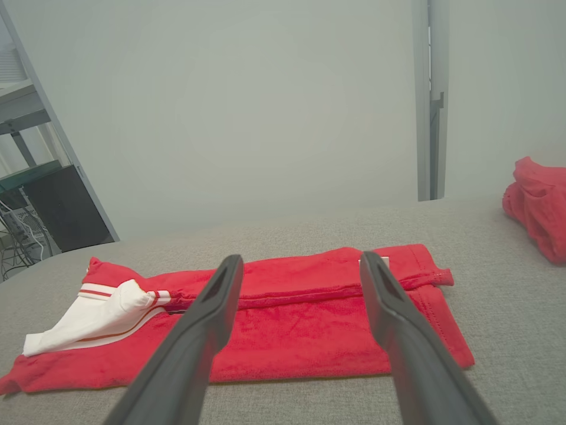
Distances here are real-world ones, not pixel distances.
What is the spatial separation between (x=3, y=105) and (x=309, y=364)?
128.1 centimetres

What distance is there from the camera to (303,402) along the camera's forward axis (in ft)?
0.66

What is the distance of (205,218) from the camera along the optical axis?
91.3 centimetres

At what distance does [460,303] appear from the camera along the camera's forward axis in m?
0.25

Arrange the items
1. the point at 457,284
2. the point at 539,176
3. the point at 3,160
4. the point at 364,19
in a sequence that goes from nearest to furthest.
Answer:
the point at 457,284, the point at 539,176, the point at 364,19, the point at 3,160

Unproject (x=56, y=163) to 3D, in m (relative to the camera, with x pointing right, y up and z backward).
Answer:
(-1.263, 0.269, -1.684)

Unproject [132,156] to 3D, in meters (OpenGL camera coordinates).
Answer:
(-0.436, 0.159, -0.877)

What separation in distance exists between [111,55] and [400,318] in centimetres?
93.6

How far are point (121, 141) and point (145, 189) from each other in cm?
14.5

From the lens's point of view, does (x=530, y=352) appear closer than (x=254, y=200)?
Yes

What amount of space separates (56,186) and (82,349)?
171.2cm

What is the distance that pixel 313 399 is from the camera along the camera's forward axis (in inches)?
7.89

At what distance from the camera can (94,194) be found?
957 millimetres

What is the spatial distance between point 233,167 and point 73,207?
1396mm

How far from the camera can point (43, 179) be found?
1553 mm

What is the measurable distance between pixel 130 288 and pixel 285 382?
0.602 feet

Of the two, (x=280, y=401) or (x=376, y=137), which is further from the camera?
(x=376, y=137)

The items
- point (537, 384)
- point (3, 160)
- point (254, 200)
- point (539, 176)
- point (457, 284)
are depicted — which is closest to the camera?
point (537, 384)

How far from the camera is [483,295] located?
250 millimetres

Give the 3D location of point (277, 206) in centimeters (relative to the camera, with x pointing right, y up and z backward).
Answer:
(-1.6, 1.5, -85.0)

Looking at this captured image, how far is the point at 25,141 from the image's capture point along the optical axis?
1.77 meters

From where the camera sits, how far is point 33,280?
20.42 inches
